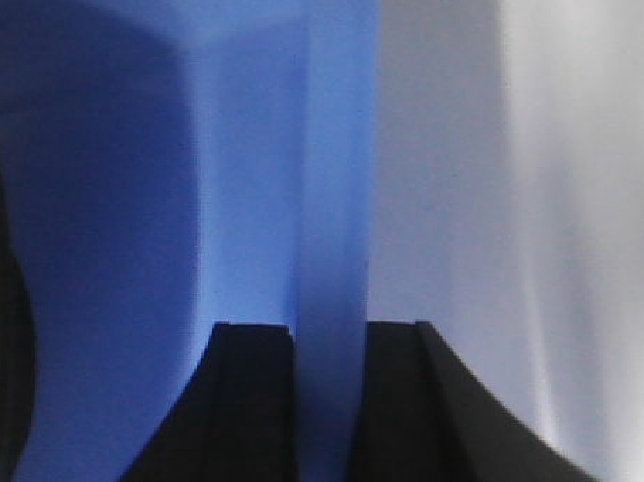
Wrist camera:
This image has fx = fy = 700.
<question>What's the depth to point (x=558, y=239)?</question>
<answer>Approximately 17.7 cm.</answer>
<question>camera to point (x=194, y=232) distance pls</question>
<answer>Approximately 19.6 cm.</answer>
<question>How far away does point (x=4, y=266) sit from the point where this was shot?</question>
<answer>Approximately 12.7 cm.</answer>
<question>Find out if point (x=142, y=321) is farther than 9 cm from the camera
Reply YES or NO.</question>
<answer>YES</answer>
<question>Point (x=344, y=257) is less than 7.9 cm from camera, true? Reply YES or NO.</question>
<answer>NO</answer>
